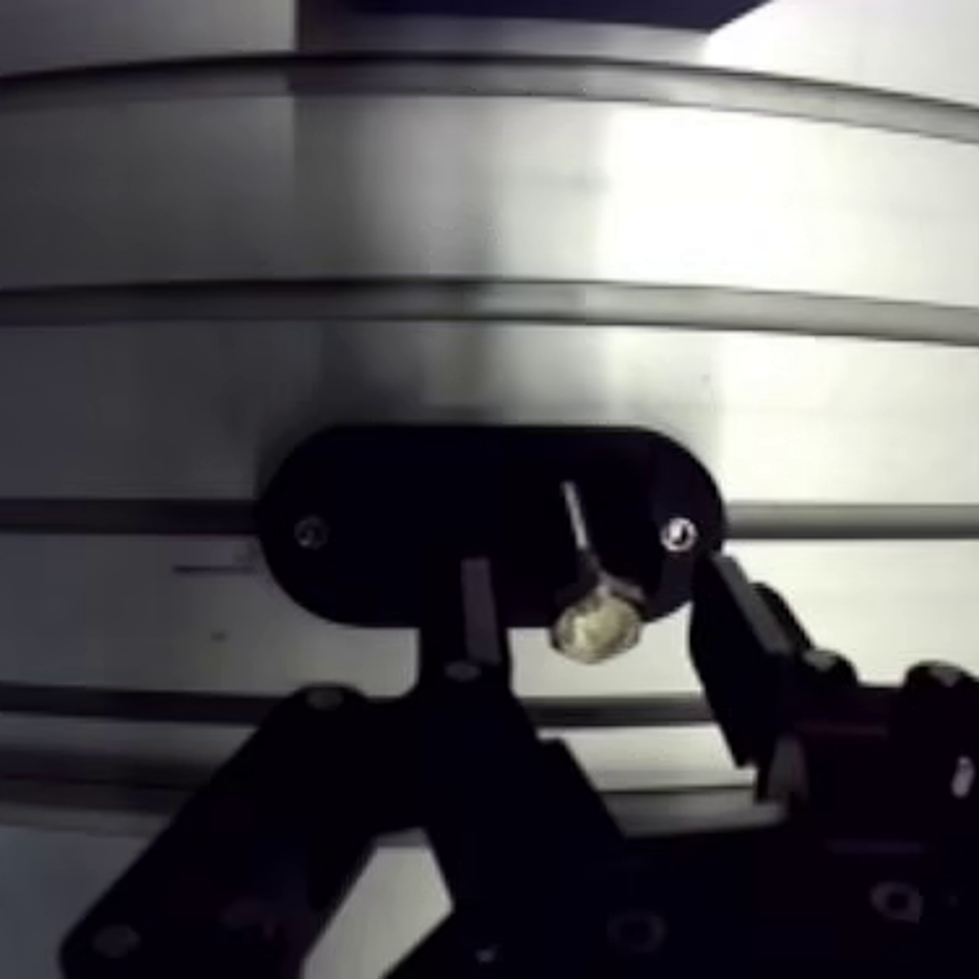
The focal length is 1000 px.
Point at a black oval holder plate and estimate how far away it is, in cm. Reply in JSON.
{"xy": [368, 522], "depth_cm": 21.8}
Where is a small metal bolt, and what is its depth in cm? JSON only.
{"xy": [589, 615], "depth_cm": 18.2}
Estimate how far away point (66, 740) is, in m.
0.245
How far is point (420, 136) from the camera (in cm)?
20.4
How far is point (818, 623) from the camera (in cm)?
23.6
